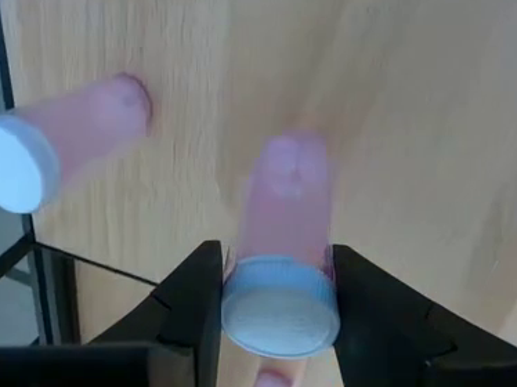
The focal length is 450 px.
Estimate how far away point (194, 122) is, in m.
0.164
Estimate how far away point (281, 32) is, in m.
0.138
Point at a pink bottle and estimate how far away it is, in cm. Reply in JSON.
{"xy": [33, 148], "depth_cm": 11.7}
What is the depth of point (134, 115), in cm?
15.9
